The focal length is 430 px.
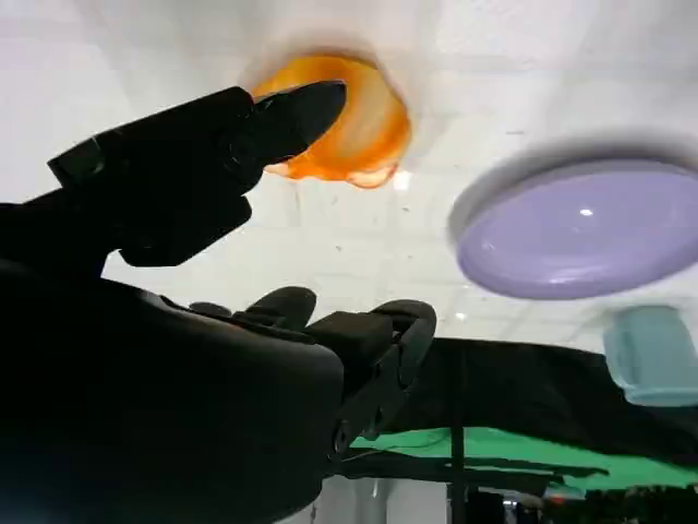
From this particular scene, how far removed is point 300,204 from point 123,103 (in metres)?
0.142

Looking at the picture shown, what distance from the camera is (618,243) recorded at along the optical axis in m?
0.365

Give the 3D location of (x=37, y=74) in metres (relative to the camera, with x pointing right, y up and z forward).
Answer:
(-0.188, 0.116, 0.256)

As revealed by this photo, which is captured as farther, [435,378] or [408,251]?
[435,378]

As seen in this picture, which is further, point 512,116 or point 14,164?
point 14,164

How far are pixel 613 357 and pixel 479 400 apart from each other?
0.309 m

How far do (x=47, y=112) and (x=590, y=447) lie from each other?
891 millimetres

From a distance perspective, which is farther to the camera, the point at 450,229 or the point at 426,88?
the point at 450,229

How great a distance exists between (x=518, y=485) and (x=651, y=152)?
1150 mm

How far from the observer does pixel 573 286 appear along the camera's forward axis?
412mm

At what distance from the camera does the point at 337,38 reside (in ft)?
0.737

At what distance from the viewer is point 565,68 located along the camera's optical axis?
23.0 centimetres

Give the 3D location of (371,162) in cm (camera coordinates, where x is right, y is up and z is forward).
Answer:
(1.4, 6.7, 27.5)

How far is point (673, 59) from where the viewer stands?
0.222 m

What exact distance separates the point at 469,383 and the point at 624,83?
0.607m

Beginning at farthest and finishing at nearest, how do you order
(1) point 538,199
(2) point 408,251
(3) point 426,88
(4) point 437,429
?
1. (4) point 437,429
2. (2) point 408,251
3. (1) point 538,199
4. (3) point 426,88

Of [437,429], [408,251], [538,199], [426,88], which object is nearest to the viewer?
[426,88]

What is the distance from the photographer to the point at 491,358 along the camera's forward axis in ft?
2.513

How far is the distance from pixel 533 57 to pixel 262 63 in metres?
0.148

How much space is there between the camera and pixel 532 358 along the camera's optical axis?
77.4 cm

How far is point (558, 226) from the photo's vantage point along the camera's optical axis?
1.154 feet

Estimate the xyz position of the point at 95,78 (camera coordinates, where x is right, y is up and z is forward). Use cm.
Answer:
(-15.3, 11.4, 25.5)

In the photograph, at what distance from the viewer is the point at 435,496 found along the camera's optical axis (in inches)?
59.91
